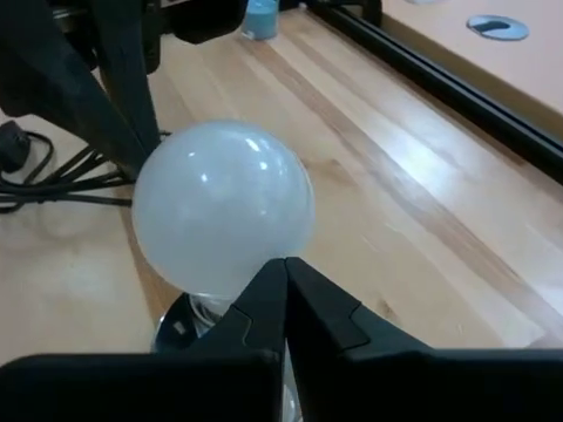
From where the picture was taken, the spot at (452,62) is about 18.1 in away.
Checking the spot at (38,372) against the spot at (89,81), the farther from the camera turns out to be the spot at (89,81).
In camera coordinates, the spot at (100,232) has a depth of 10.8 in.
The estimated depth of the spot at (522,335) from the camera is 9.5 in.
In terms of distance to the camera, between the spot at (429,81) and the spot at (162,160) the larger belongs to the spot at (429,81).
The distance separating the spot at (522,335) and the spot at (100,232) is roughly 11.4 in.
